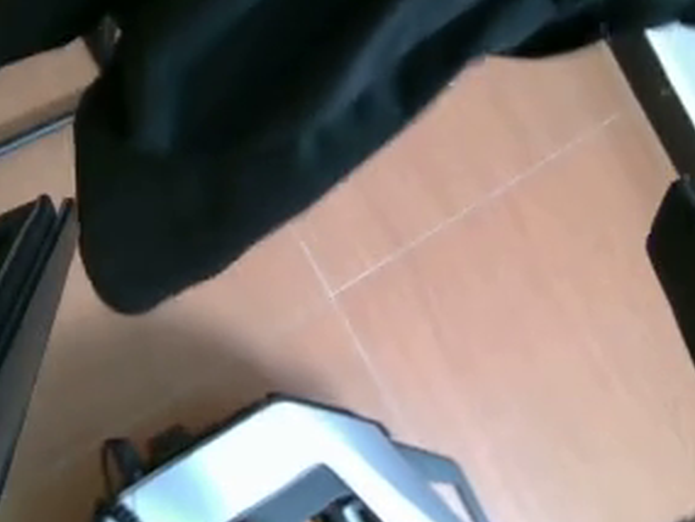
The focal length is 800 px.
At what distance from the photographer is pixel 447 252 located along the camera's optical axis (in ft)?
4.74

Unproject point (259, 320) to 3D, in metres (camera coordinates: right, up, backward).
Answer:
(-0.141, -0.095, -1.282)

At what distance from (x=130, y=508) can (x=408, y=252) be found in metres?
0.68

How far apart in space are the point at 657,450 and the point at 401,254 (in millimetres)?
640

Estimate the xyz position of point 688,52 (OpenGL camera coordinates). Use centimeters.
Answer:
(65.1, 40.0, -156.0)

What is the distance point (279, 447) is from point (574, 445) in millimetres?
700

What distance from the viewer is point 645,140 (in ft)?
5.51

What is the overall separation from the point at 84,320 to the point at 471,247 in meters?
0.69

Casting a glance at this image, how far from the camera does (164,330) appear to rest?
3.991ft

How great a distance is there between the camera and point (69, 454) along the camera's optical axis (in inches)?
44.72

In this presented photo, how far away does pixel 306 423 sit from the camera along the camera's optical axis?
3.357 feet

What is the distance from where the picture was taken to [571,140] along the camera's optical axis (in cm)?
160.1

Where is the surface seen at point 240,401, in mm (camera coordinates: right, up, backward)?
(-168, -218, -1249)

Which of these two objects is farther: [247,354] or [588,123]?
[588,123]

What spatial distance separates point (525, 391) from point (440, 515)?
0.43 meters

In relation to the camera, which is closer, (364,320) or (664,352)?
(364,320)

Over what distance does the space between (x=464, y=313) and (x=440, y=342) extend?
0.240 ft

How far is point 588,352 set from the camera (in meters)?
1.53

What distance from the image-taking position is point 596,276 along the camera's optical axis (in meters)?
1.57

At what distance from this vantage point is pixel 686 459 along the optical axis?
1588mm
